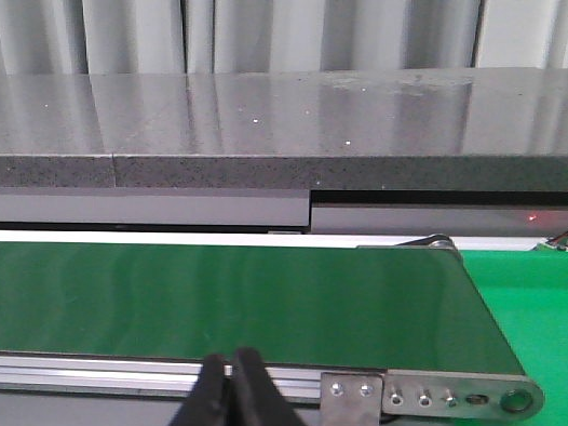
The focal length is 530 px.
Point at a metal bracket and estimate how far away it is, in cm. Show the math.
Location: (351, 395)
Endpoints: (321, 419), (380, 421)
Apparent size = √((380 - 321)² + (421 - 419)²) = 59 px
Physical size ≈ 3.2 cm
Distance = focal length · physical size / apparent size = 530 · 3.2 / 59 = 28.7 cm
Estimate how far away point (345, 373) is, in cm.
28.7
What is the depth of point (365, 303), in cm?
34.7
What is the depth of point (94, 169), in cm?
58.6
